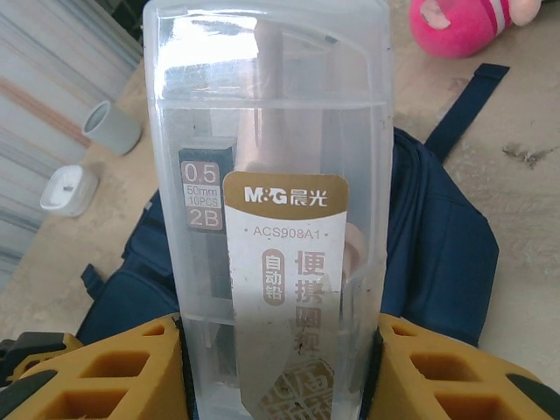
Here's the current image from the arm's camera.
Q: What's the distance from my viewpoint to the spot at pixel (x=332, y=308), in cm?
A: Maybe 7.2cm.
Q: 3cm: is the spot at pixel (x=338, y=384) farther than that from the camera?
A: Yes.
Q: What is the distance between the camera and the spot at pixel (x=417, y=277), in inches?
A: It's roughly 8.9in from the lens.
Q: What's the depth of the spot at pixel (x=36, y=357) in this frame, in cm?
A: 28.3cm.
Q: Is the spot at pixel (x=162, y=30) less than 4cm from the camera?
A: No.
